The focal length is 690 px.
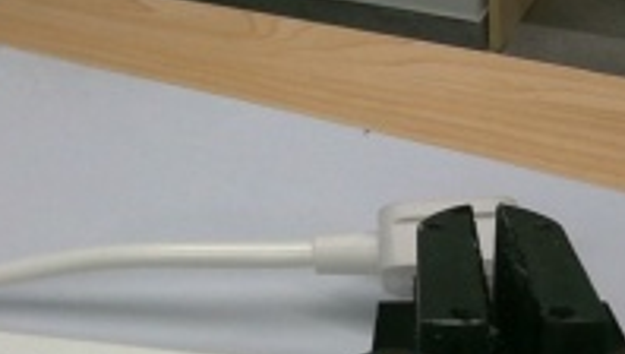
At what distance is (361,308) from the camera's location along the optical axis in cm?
18.9

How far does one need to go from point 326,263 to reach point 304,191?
0.202 ft

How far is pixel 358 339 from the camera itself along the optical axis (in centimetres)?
18.2

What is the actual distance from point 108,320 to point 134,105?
112 millimetres

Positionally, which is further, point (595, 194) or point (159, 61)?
point (159, 61)

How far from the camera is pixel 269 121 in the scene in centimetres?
26.9

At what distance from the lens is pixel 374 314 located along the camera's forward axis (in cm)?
18.7

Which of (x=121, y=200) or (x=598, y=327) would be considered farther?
(x=121, y=200)

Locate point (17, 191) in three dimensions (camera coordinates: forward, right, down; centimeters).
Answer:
(26.3, -10.3, 0.6)

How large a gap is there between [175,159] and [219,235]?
48mm

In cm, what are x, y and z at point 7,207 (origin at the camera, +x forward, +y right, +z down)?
(25.6, -10.4, 1.1)

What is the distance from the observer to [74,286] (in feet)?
0.717

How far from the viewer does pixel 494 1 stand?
1.366 m

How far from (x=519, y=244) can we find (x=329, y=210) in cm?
13.6

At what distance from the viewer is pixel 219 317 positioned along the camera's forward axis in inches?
7.80

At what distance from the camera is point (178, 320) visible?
201 mm

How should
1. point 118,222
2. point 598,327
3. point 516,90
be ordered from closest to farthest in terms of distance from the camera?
point 598,327 < point 118,222 < point 516,90

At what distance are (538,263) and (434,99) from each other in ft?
0.725

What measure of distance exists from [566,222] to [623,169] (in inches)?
2.43

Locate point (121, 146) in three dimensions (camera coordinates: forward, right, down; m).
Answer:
(0.273, -0.070, -0.011)

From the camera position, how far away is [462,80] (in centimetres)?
30.7

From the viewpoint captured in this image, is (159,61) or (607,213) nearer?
(607,213)

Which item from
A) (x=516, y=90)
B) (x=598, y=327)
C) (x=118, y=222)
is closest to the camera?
(x=598, y=327)
